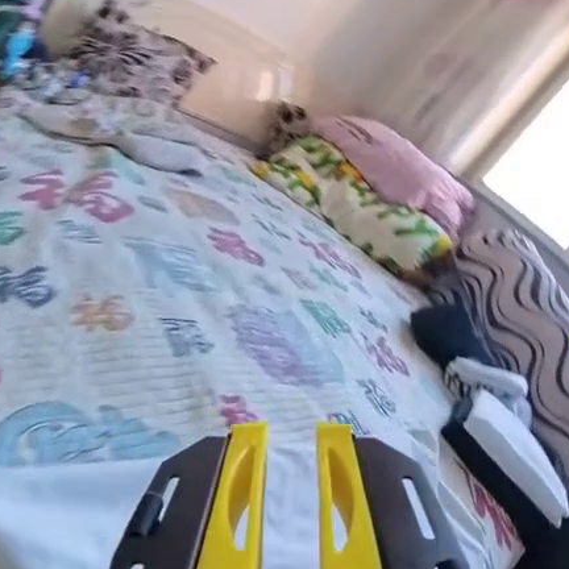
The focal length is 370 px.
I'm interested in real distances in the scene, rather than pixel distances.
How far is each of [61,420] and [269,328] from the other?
329 millimetres

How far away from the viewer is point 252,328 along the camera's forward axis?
514mm

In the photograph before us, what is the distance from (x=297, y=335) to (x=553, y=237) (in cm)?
179.1

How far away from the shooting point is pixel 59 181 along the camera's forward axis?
0.629 meters

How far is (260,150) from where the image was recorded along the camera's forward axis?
84.27 inches

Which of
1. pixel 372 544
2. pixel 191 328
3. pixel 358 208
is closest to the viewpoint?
pixel 372 544

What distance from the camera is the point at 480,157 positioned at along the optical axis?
2.031m

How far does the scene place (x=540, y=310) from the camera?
3.523 ft

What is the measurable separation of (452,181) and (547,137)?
2.690 ft

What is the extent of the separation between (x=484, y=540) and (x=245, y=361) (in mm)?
420

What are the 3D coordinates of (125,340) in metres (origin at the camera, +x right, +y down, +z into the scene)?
(-0.165, 0.050, 0.366)

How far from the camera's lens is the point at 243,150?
195.0 cm

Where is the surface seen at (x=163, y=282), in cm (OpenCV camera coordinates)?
(-16.2, -0.9, 49.9)

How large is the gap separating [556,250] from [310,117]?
143.5 centimetres

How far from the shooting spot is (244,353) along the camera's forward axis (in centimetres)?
45.5

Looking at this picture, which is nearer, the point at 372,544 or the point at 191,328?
the point at 372,544

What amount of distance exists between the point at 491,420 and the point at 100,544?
606mm

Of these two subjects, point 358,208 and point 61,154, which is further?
point 358,208

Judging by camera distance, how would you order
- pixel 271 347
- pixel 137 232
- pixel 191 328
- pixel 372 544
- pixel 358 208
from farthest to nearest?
pixel 358 208 > pixel 137 232 > pixel 271 347 > pixel 191 328 > pixel 372 544

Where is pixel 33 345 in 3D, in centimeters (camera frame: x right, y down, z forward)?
(-23.7, 4.0, 30.4)

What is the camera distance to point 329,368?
0.541 metres

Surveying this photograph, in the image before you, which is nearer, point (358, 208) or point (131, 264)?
point (131, 264)

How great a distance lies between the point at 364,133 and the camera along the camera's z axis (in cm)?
175.2
